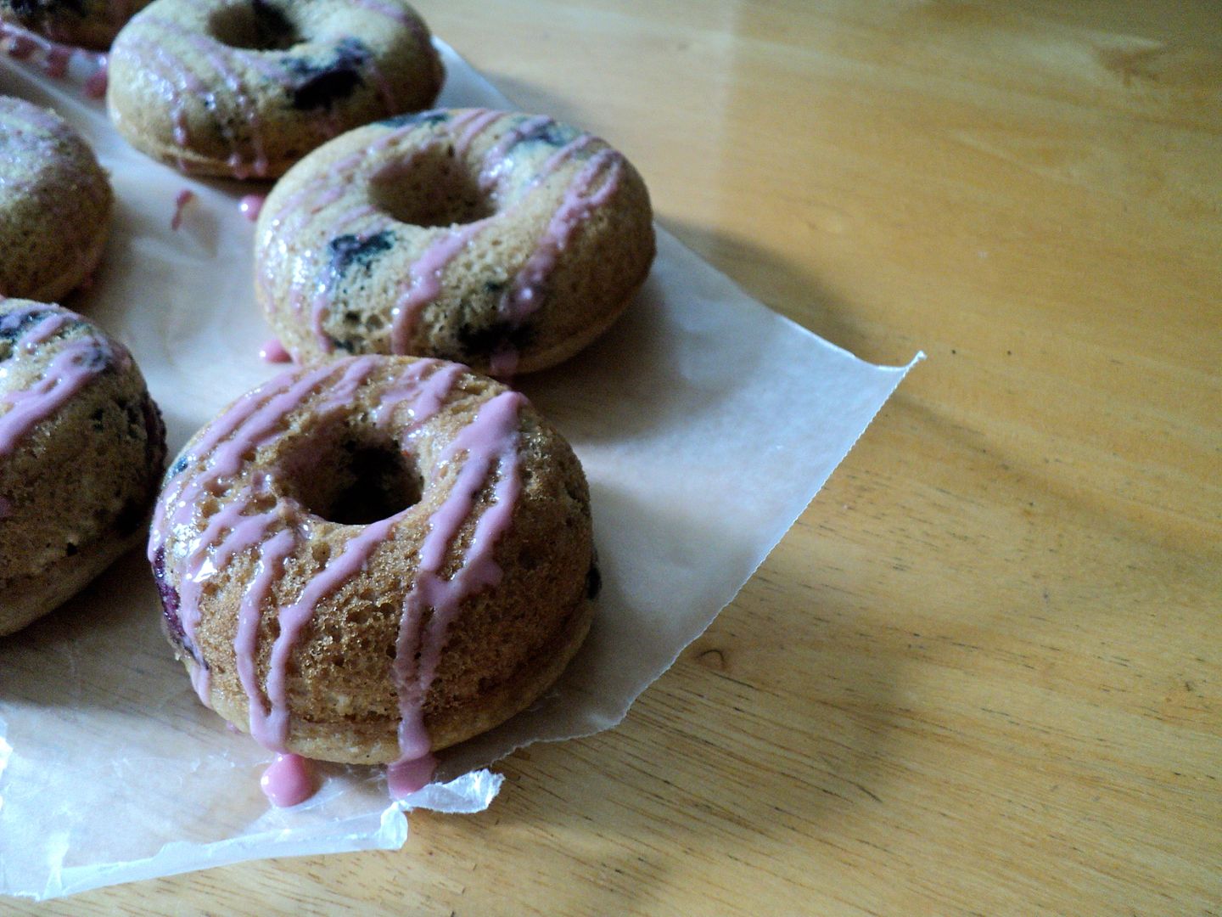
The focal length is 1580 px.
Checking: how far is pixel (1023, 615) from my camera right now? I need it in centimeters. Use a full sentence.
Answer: Pixel (1023, 615) appears at a camera distance of 30.7 centimeters.
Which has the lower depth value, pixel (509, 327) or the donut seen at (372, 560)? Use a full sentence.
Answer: Between the donut seen at (372, 560) and pixel (509, 327), the nearer to the camera turns out to be the donut seen at (372, 560).
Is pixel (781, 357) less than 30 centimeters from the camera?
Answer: no
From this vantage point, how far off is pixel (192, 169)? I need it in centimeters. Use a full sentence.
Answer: Pixel (192, 169) lies at roughly 41.6 centimeters from the camera.
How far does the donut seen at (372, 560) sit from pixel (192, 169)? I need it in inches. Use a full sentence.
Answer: The estimated distance from the donut seen at (372, 560) to pixel (192, 169) is 7.1 inches.
